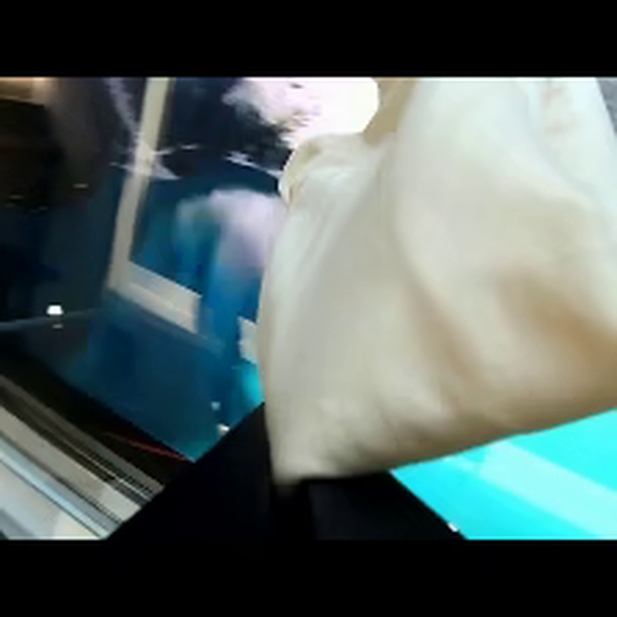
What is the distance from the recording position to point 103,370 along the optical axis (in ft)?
1.92

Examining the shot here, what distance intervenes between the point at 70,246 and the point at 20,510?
301 millimetres

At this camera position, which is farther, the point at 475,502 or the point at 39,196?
the point at 39,196

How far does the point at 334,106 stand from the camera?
1.363 ft

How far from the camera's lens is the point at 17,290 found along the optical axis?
2.077 ft

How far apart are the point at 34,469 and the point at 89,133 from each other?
1.136 ft

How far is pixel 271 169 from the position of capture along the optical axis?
447 mm

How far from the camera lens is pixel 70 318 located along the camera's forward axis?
59.7 centimetres

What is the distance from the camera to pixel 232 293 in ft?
1.58

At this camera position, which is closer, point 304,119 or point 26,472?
point 304,119

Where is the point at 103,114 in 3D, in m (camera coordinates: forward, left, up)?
(0.534, 0.139, 0.192)

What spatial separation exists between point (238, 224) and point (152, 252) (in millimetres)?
93

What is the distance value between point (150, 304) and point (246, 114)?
0.580 feet

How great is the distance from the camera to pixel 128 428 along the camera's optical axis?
1.890 ft

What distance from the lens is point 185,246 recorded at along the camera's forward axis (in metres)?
0.50

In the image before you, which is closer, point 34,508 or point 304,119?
point 304,119

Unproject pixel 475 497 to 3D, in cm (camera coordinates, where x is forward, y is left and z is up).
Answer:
(39.8, -13.0, -9.8)

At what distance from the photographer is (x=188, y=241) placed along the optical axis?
500 mm

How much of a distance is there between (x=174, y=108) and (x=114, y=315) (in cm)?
18.5

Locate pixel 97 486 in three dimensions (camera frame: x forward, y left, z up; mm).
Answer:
(610, 164, -139)

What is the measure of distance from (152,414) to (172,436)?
0.03m
